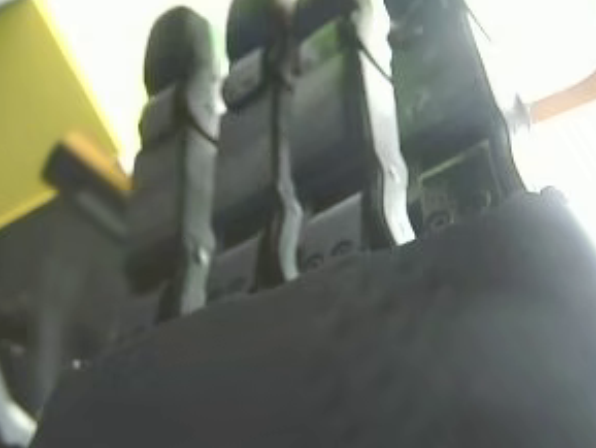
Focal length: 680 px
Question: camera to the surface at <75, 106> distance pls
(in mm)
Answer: 394 mm

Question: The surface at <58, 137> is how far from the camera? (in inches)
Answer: 15.8 in

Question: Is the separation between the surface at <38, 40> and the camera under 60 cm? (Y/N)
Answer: Y

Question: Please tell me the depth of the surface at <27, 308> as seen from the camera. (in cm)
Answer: 95.8 cm

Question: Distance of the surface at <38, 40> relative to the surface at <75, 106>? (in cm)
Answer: 4.5 cm

